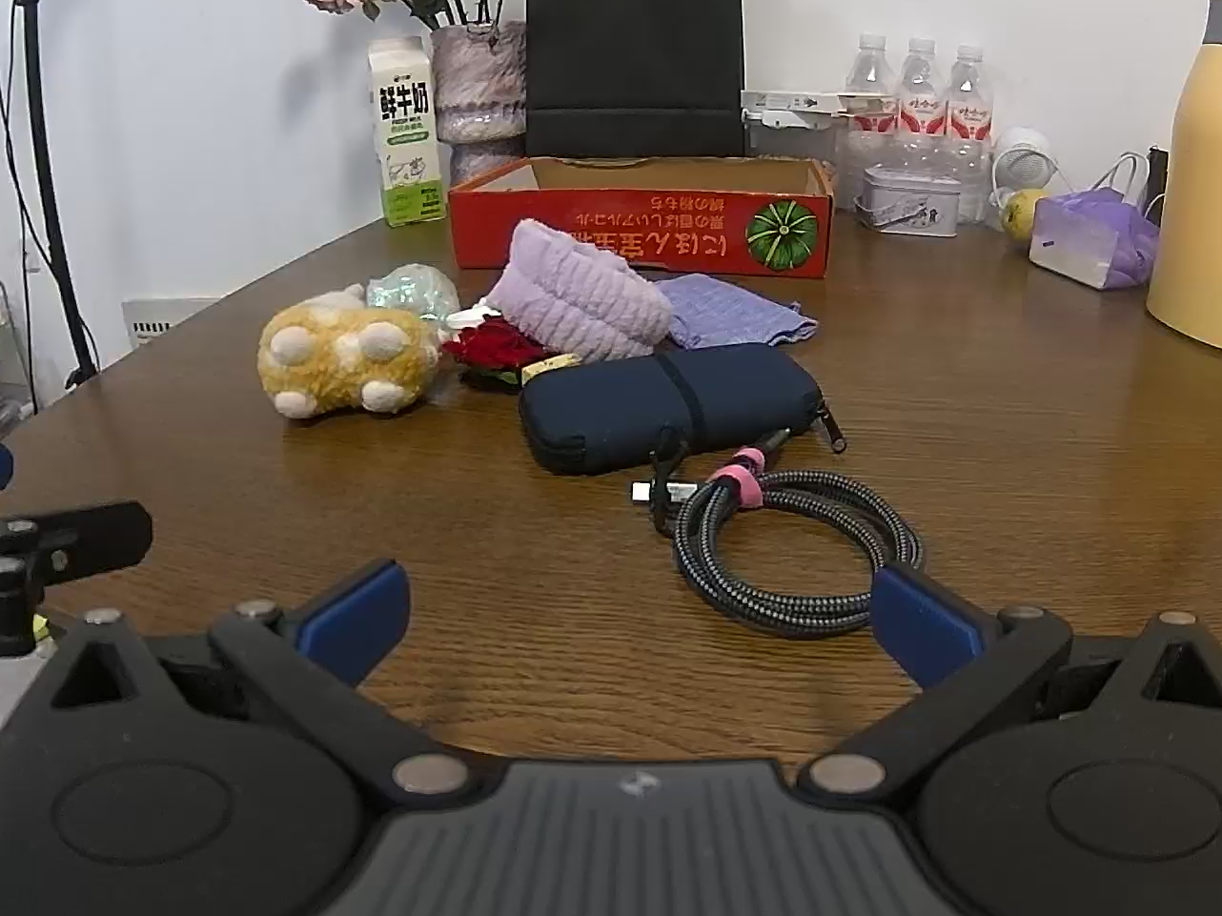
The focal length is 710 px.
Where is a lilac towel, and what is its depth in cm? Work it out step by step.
Location: (569, 294)
Edge pixels: (505, 269), (665, 336)
Size in pixels = sqrt((665 - 505)^2 + (336 - 269)^2) = 173 px
Physical size ≈ 9.5 cm
Distance = focal length * physical size / size in pixels = 710 * 9.5 / 173 = 39.0 cm
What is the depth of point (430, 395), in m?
0.390
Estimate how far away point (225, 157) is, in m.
1.002
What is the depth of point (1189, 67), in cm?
66.4
